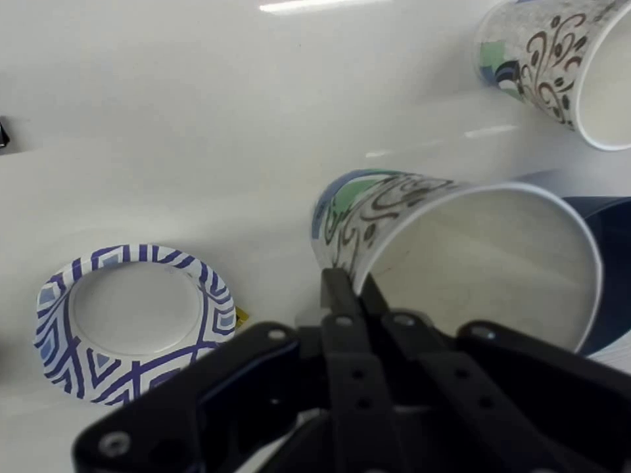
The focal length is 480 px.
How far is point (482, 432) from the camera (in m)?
0.080
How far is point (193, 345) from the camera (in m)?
0.407
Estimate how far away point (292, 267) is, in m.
0.406
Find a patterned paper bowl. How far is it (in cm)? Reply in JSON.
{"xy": [131, 319], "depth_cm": 39.4}
